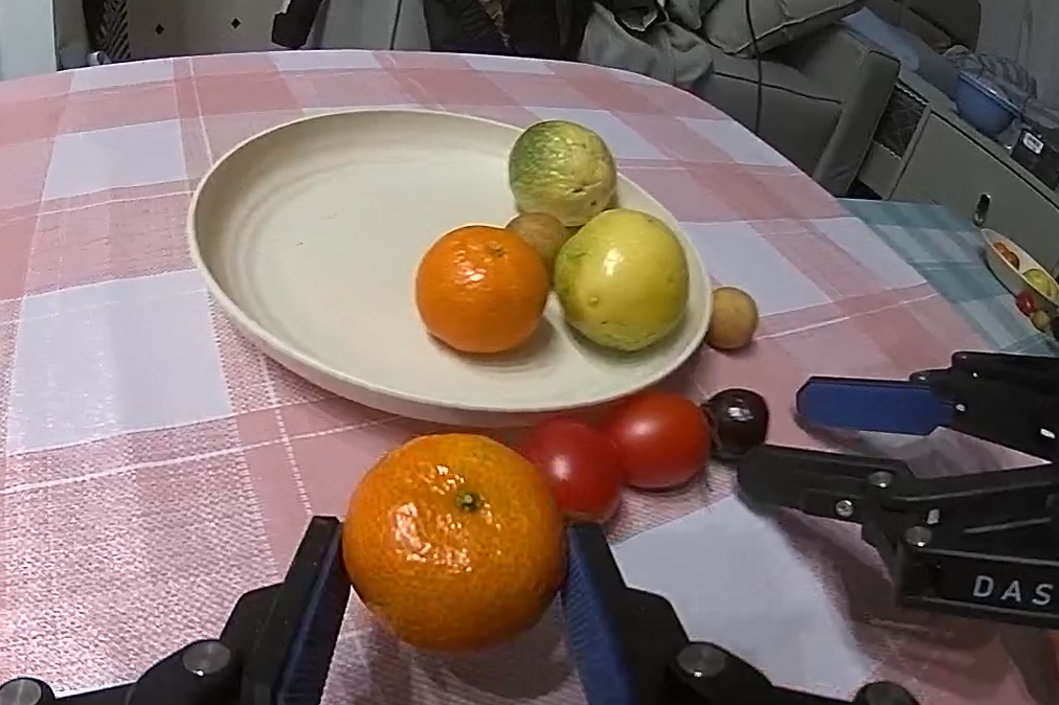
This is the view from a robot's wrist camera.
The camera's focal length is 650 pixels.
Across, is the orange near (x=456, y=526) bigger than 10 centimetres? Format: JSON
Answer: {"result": false}
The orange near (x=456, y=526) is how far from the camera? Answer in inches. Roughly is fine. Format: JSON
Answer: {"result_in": 4}
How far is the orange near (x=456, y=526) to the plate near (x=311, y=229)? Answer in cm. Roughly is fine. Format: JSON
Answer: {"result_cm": 18}
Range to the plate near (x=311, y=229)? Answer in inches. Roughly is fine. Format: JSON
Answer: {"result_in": 10}
